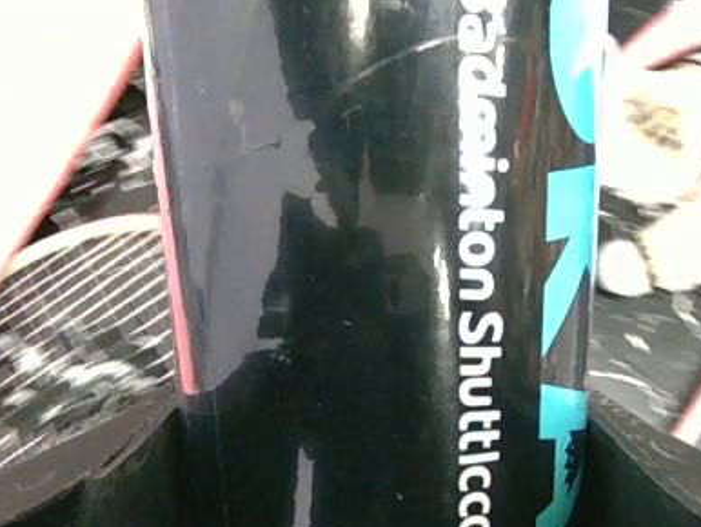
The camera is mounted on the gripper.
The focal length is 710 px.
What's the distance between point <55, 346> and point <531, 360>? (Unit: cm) 32.1cm
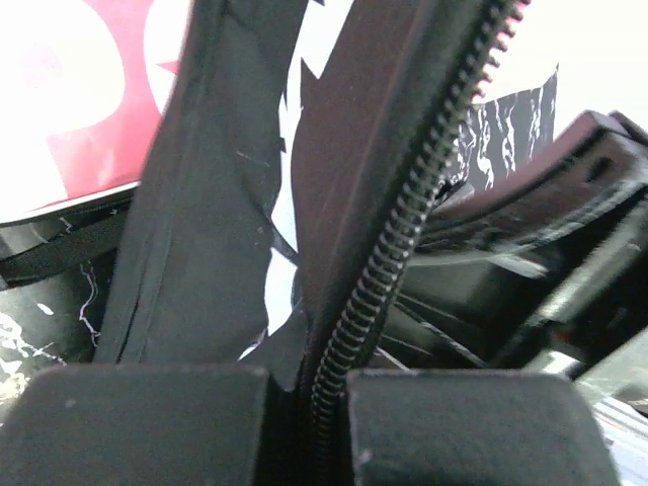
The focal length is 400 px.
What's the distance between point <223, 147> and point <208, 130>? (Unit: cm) 1.5cm
